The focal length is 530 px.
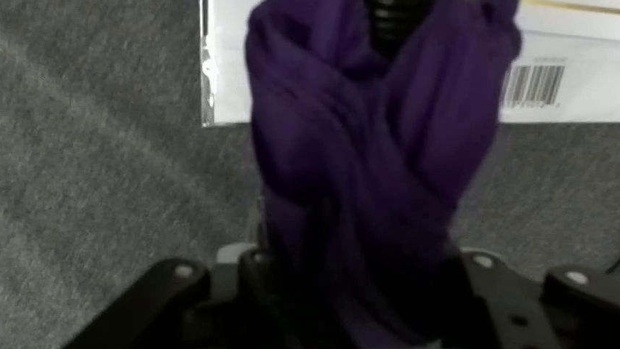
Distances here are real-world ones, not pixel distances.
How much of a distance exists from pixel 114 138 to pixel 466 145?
0.15m

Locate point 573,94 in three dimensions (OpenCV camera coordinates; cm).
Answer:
(11.0, -3.4, 24.0)

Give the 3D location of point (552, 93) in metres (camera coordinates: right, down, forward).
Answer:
(0.101, -0.034, 0.239)

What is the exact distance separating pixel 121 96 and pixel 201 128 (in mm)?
36

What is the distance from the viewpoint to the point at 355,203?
0.13 m

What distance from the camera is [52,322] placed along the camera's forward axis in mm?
259

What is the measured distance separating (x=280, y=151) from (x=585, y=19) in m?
0.16

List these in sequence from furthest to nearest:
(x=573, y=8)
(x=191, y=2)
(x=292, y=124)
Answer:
(x=573, y=8) > (x=191, y=2) > (x=292, y=124)

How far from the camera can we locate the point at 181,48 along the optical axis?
0.683 feet

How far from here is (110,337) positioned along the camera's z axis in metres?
0.09

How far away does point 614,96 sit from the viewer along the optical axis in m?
0.24

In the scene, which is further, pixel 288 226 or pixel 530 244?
pixel 530 244

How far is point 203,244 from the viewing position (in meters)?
0.25

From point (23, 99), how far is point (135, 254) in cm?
8.7

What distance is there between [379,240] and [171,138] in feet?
0.41

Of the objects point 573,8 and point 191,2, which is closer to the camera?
point 191,2

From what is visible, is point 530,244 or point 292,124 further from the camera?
point 530,244

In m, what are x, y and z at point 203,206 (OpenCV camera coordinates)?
(-0.049, 0.015, 0.241)

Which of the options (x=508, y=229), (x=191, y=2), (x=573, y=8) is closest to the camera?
(x=191, y=2)

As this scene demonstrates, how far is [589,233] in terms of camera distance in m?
0.28

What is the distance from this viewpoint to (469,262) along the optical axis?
0.13 meters

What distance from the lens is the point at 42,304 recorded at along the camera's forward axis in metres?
0.25
